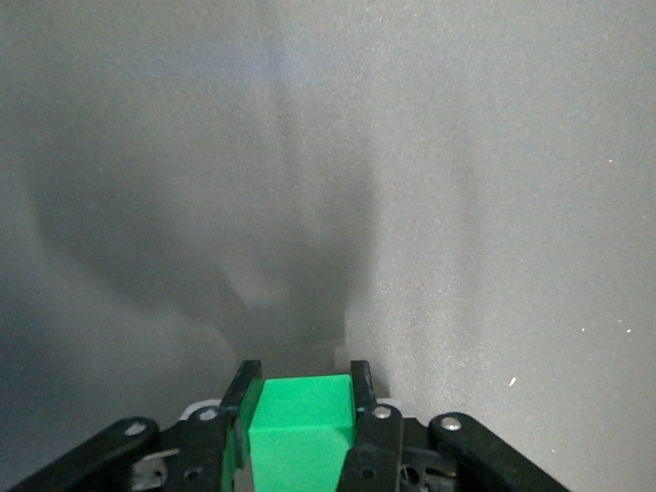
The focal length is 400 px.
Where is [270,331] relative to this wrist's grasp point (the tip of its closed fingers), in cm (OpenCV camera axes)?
(-1.7, -2.6, 1.4)

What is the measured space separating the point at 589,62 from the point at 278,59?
123mm

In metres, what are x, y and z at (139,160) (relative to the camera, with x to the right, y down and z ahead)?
(-0.076, -0.036, 0.158)

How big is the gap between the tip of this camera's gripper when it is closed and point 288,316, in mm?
36

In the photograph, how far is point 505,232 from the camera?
172 millimetres

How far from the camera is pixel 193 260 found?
169 millimetres

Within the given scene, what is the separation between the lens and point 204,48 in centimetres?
14.9

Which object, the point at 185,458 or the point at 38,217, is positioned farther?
the point at 38,217

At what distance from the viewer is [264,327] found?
0.178 meters

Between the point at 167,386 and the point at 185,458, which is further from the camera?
the point at 167,386

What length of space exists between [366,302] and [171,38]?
0.131 m

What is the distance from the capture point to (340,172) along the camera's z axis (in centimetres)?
16.3

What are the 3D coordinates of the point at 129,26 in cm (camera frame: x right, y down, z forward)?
(-7.5, -8.3, 14.6)

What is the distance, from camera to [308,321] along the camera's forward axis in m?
0.178

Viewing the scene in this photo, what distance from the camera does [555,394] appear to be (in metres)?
0.193

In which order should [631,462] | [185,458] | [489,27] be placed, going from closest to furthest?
[185,458] → [489,27] → [631,462]

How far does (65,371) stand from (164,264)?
0.070m

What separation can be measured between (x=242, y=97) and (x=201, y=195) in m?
0.042

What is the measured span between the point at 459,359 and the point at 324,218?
0.302 ft

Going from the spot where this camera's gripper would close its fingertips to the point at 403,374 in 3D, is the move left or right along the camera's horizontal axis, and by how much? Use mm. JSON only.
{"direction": "right", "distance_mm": 44}

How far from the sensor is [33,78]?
0.488 ft

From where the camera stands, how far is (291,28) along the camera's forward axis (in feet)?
0.488

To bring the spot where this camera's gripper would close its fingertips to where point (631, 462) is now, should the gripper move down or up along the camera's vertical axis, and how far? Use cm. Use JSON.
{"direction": "down", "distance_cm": 4.7}

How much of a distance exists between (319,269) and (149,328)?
0.080m

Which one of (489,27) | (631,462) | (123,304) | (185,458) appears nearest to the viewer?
(185,458)

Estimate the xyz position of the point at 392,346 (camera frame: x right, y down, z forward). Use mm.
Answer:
(28, 44, 183)

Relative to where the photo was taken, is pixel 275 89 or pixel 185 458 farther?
pixel 275 89
